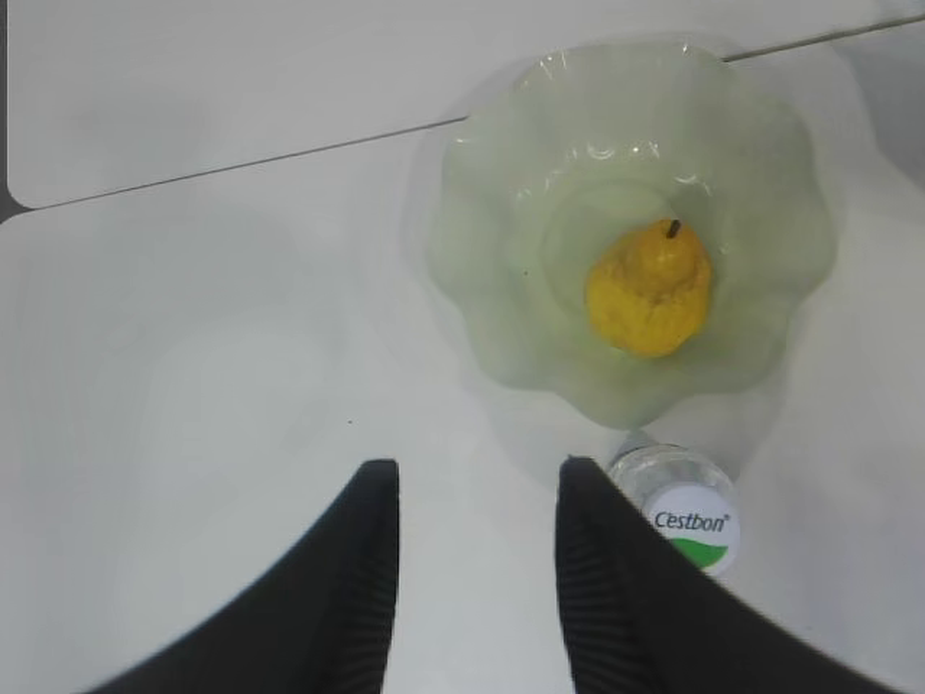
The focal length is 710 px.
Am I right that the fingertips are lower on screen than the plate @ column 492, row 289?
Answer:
Yes.
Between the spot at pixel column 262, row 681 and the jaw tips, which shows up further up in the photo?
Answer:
The jaw tips.
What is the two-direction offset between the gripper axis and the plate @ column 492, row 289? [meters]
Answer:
Right by 0.013 m, then down by 0.060 m.
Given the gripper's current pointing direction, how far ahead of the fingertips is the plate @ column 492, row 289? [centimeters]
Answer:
30.2 cm.
